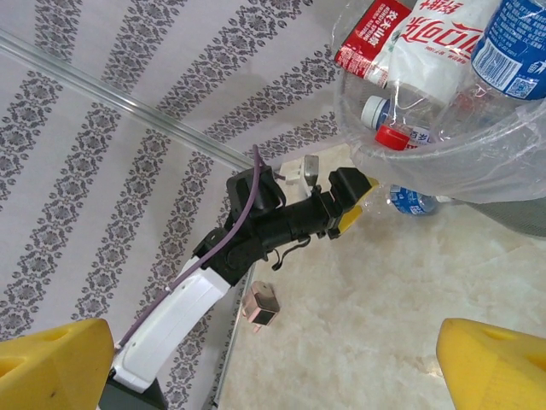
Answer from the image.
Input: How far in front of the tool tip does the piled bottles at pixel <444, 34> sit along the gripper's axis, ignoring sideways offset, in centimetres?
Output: 22.6 centimetres or so.
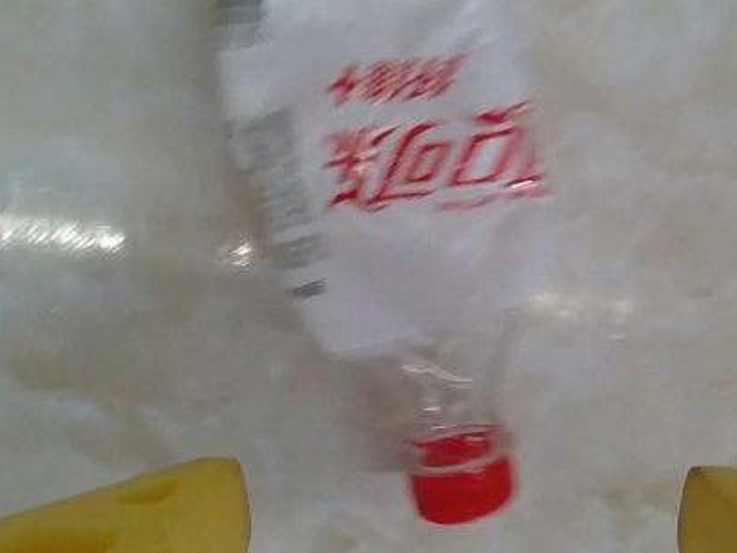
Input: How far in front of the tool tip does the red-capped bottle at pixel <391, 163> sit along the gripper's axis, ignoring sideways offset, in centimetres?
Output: 9.2 centimetres or so.
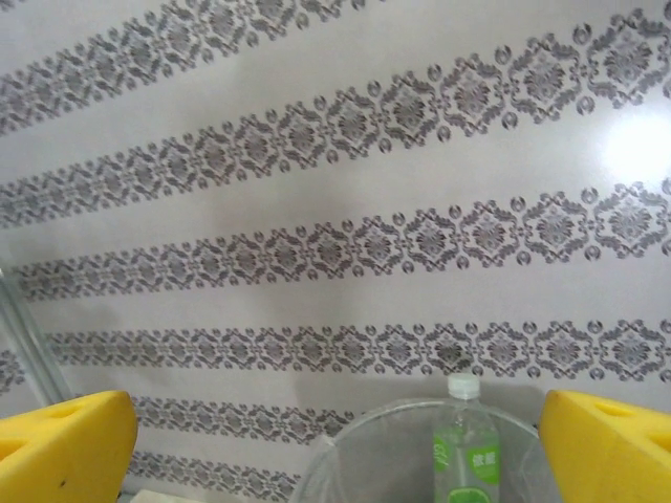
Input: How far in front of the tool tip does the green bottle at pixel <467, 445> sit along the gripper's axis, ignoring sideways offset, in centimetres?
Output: 21.8 centimetres or so.
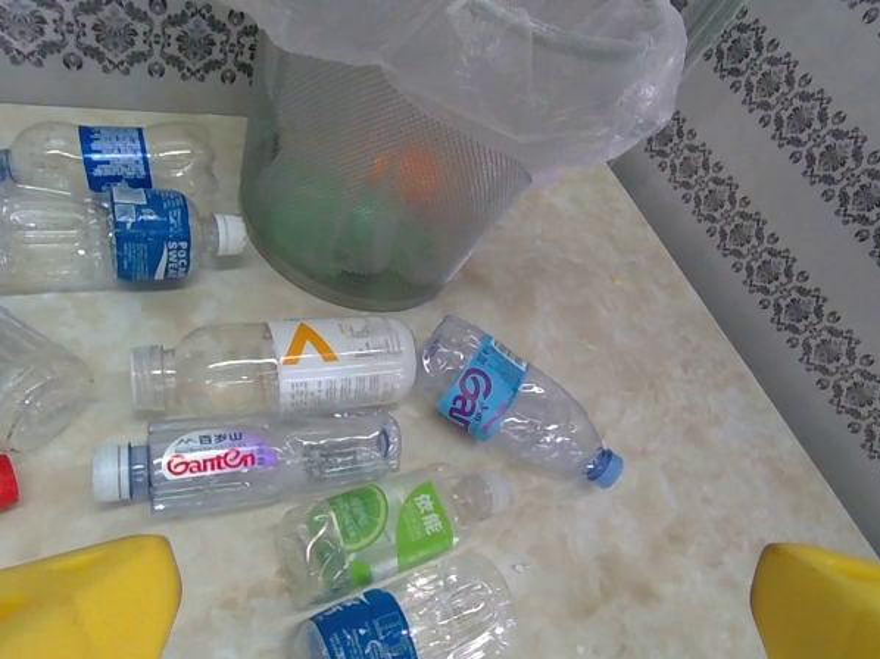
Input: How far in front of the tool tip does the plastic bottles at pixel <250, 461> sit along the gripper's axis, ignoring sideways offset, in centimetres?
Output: 21.1 centimetres or so.
